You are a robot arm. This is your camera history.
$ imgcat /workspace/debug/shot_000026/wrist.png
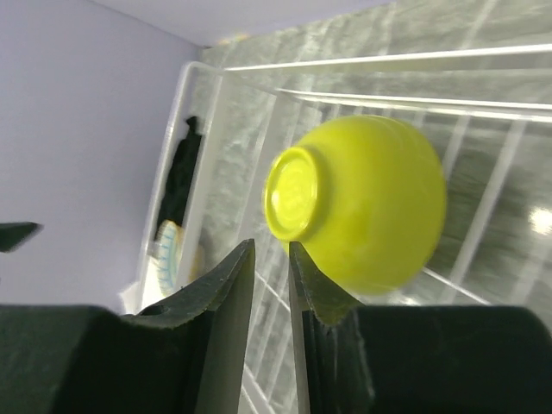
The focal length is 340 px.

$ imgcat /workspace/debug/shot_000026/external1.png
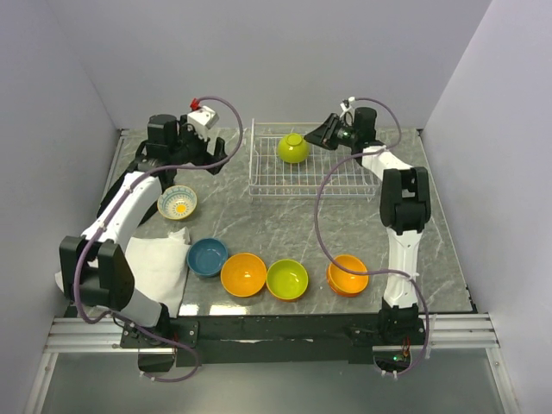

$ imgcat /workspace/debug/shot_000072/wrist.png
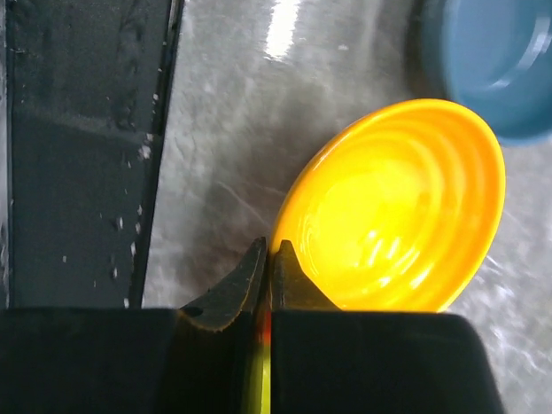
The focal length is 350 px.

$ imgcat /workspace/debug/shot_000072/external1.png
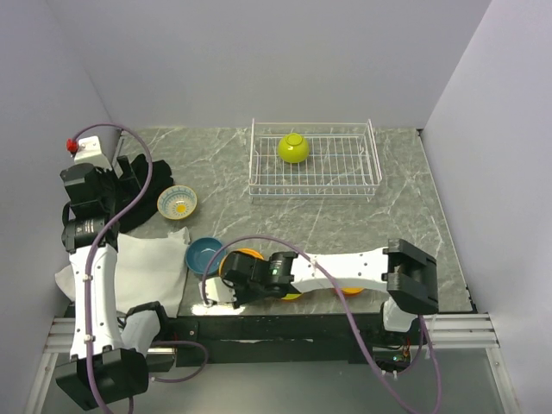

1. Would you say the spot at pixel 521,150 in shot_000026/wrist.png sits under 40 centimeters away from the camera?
yes
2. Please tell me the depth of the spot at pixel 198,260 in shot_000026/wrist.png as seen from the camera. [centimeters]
55.1 centimeters
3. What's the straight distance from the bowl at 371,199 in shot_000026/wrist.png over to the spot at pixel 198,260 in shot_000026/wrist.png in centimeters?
44.4 centimeters
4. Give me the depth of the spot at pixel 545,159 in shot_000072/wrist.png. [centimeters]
24.5 centimeters
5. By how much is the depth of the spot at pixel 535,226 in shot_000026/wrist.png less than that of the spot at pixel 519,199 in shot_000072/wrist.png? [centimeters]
8.0 centimeters
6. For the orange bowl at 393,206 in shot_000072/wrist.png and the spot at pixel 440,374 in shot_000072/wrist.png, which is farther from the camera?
the orange bowl at 393,206 in shot_000072/wrist.png
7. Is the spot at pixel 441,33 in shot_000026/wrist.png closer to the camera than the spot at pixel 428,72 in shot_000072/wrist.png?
no
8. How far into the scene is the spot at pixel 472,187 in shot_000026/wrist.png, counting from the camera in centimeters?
20.6 centimeters
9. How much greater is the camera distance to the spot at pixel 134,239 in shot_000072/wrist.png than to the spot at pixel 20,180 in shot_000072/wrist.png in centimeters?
2.6 centimeters
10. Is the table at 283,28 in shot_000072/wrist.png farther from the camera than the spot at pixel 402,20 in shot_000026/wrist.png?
no
